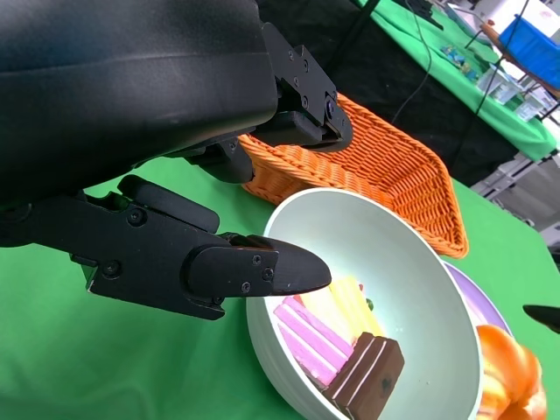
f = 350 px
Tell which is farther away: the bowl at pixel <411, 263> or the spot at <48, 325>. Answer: bowl at pixel <411, 263>
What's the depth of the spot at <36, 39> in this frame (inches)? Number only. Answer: 2.4
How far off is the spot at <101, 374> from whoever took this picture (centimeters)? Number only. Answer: 22.8
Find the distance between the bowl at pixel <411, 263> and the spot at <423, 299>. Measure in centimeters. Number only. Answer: 3.6
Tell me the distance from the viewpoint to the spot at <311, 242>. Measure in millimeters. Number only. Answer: 344
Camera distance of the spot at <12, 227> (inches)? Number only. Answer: 3.0
